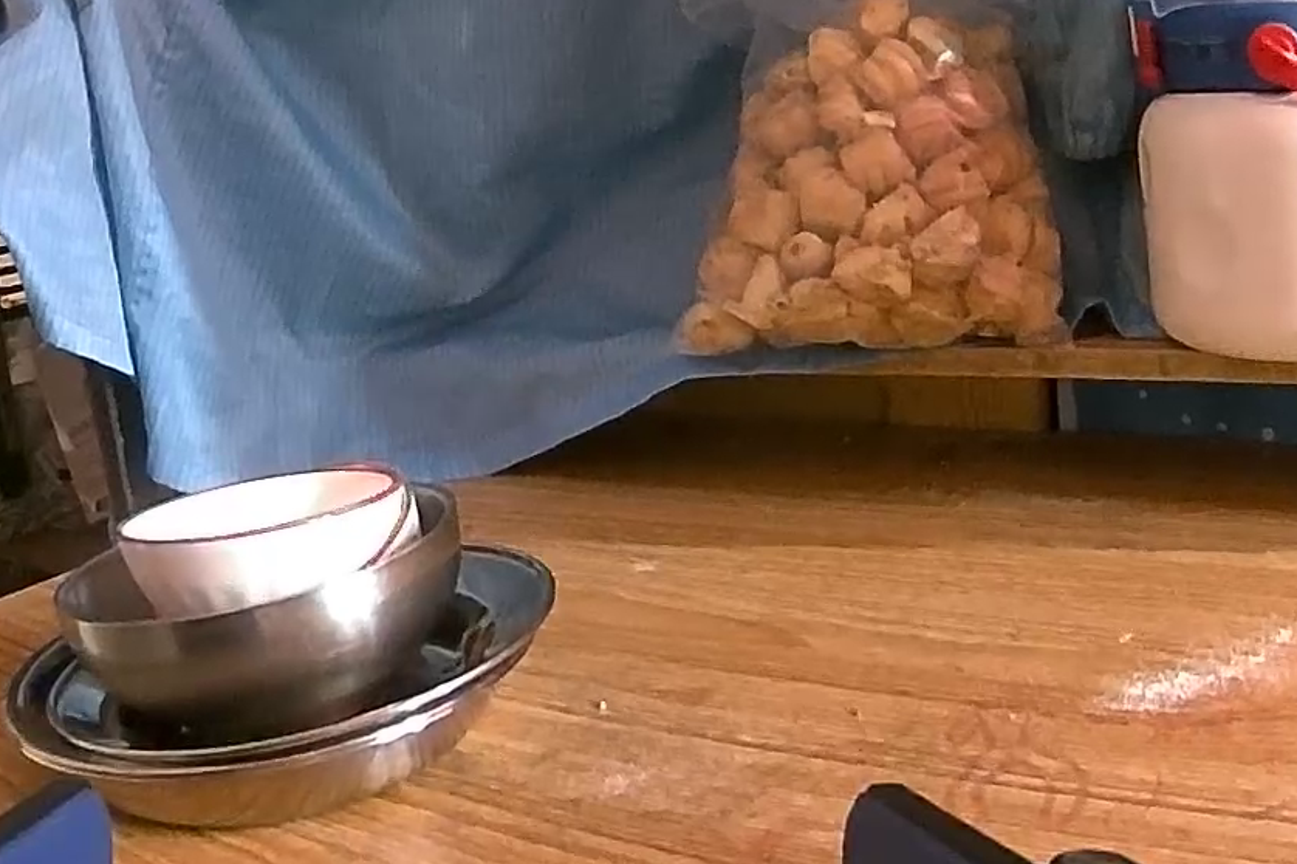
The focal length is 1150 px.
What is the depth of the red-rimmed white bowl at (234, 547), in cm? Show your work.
Physical span ≈ 8.3 cm
Edge pixels: (129, 571), (413, 506)
Span in the image = √((413 − 129)² + (571 − 506)²) = 291 px
Distance = focal length × physical span ÷ span in the image = 1150 × 8.3 ÷ 291 = 32.8 cm
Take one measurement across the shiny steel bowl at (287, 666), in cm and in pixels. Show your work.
Physical span ≈ 10.6 cm
Edge pixels: (88, 664), (454, 589)
Span in the image = √((454 − 88)² + (664 − 589)²) = 374 px
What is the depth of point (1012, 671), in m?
0.30
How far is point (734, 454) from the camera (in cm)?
56.7
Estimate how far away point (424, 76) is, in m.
0.57
